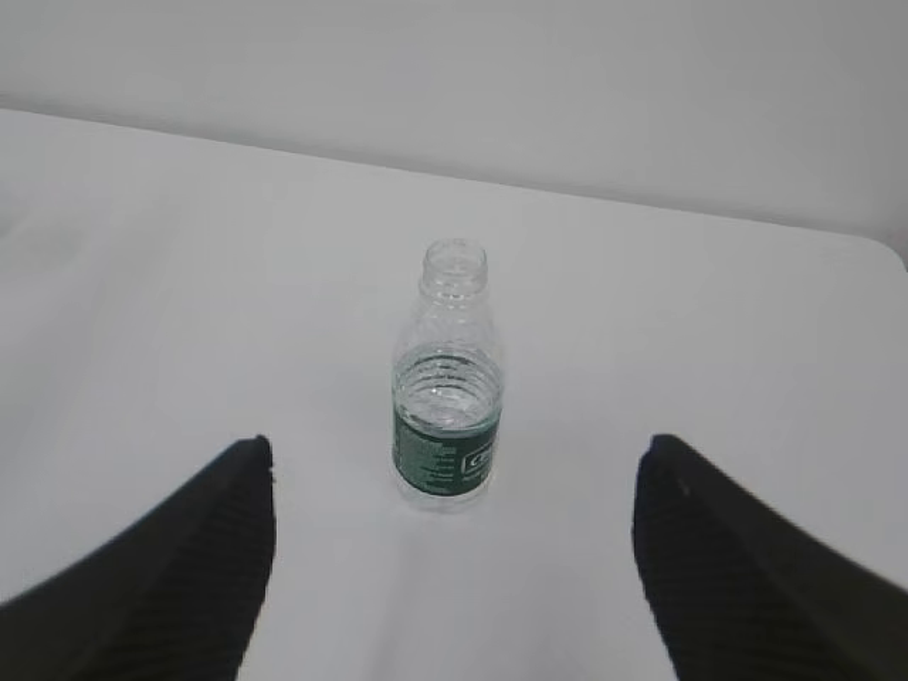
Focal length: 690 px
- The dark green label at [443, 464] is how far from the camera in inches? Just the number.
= 14.6
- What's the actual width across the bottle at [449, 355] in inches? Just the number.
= 2.2
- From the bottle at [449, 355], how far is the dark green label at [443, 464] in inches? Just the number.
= 2.7
